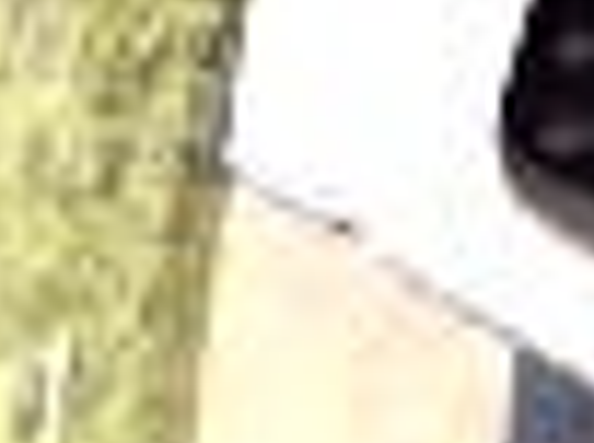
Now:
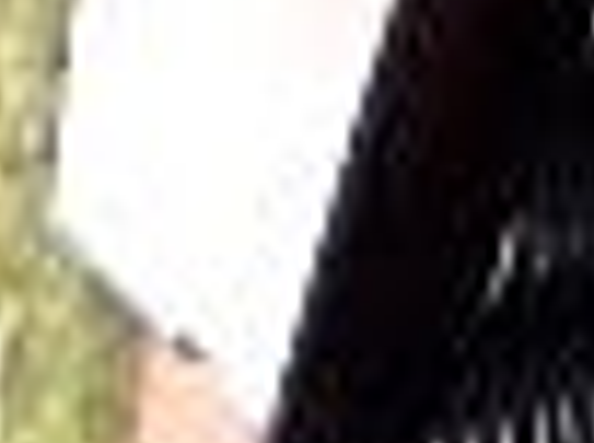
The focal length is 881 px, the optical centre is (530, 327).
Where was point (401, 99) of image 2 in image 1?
out of view
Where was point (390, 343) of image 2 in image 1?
[536, 64]
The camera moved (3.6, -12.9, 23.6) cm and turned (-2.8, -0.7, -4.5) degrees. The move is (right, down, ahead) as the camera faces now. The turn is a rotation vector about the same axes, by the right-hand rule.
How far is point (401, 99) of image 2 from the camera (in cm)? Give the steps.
Match in image 1: out of view, so can't triangulate
Depth by eye ≈ 9.6 cm
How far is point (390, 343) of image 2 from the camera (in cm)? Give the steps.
Match in image 1: (536, 64)
Lens distortion: too large to triangulate
Depth by eye ≈ 11.9 cm
